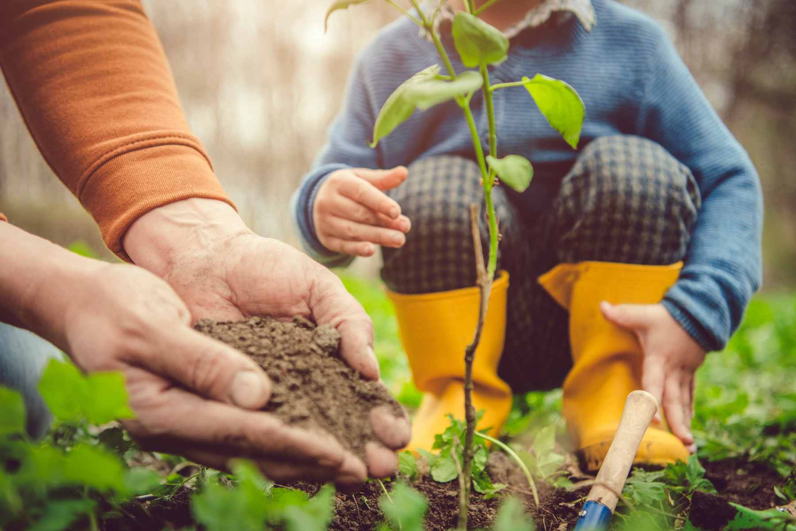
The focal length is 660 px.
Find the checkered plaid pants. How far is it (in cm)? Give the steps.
Position in the image: (572, 229)
Edge pixels: (384, 279), (699, 196)
Size in the image = √((699 - 384)² + (279 - 196)²) = 326 px
Actual size ≈ 27.3 cm
Depth = focal length · actual size / size in the image = 660 · 27.3 / 326 = 55.3 cm
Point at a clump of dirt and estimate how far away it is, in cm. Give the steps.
Position in the image: (308, 377)
Edge pixels: (200, 320), (375, 436)
Size in the image = √((375 - 200)² + (436 - 320)²) = 210 px
Actual size ≈ 11.3 cm
Depth = focal length · actual size / size in the image = 660 · 11.3 / 210 = 35.5 cm
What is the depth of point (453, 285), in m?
0.552
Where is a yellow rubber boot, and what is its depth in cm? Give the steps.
Position in the image: (607, 354)
Edge pixels: (598, 469), (599, 262)
Size in the image = √((599 - 598)² + (469 - 262)²) = 207 px
Actual size ≈ 16.6 cm
Depth = focal length · actual size / size in the image = 660 · 16.6 / 207 = 52.9 cm
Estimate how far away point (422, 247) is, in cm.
55.5
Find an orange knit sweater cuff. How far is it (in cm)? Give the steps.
Position in the image: (146, 187)
Edge pixels: (88, 209), (208, 163)
Size in the image = √((208 - 88)² + (209 - 163)²) = 129 px
Actual size ≈ 8.4 cm
Depth = focal length · actual size / size in the image = 660 · 8.4 / 129 = 43.0 cm
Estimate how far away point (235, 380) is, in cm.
31.1
